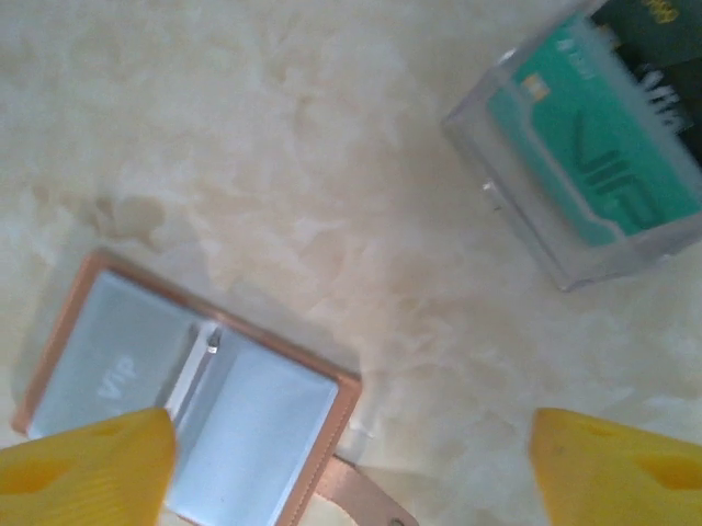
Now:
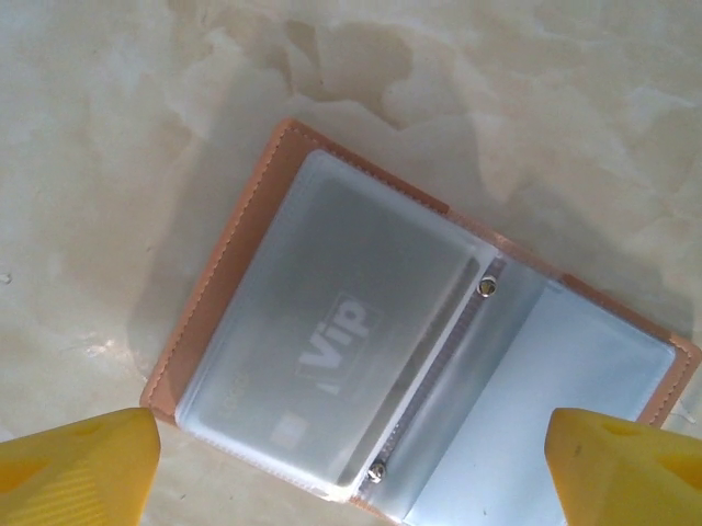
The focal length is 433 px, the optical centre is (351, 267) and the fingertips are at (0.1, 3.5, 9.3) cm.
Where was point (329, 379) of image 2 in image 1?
[114, 405]
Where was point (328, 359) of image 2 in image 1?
[113, 393]
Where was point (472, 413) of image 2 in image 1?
[206, 430]
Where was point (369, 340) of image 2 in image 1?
[135, 381]
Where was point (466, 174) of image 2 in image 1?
[200, 277]
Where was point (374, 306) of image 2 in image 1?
[138, 359]
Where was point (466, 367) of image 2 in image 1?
[200, 399]
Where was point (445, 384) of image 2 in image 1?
[188, 410]
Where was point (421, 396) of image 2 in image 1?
[179, 418]
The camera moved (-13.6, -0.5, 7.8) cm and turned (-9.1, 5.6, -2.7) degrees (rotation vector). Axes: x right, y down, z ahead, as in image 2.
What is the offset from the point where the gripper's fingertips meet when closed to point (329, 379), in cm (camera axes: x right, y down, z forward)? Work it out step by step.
Same point in image 1: (114, 405)
Lens distortion: small
Without the rotation = (114, 405) rotated by (9.1, -5.6, 2.7) degrees = (61, 326)
Shift in x = 61 - 329 = -268 px
Pixels from centre = 61 - 351 = -290 px
Depth = (focal length · move right - pixels from centre · move ahead) / shift = (433 · (-13.6) - (-290) · 7.8) / (-268) = (-5888.8 - (-2262)) / (-268) = -3626.8 / (-268) = 13.5 cm
Right of the camera = (x - centre x) · depth / focal length = (329 - 351) · 13.5 / 433 = -0.7 cm
Down from the camera = (y - centre y) · depth / focal length = (379 - 267) · 13.5 / 433 = 3.5 cm
Offset = (right, down, depth) - fingertips = (-0.7, 3.5, 13.5) - (0.1, 3.5, 9.3) = (-0.8, 0.0, 4.2) cm
If I closed now, would that point be between the fingertips? no
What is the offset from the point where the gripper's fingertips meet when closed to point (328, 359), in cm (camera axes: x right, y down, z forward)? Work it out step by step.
Same point in image 1: (113, 393)
Lens distortion: small
Without the rotation = (113, 393) rotated by (9.1, -5.6, 2.7) degrees = (59, 314)
Shift in x = 59 - 328 = -269 px
Pixels from centre = 59 - 351 = -292 px
Depth = (focal length · move right - pixels from centre · move ahead) / shift = (433 · (-13.6) - (-292) · 7.8) / (-269) = (-5888.8 - (-2277.6)) / (-269) = -3611.2 / (-269) = 13.4 cm
Right of the camera = (x - centre x) · depth / focal length = (328 - 351) · 13.4 / 433 = -0.7 cm
Down from the camera = (y - centre y) · depth / focal length = (359 - 267) · 13.4 / 433 = 2.8 cm
Offset = (right, down, depth) - fingertips = (-0.7, 2.8, 13.4) - (0.1, 3.5, 9.3) = (-0.8, -0.7, 4.1) cm
If I closed now, would that point be between the fingertips? no
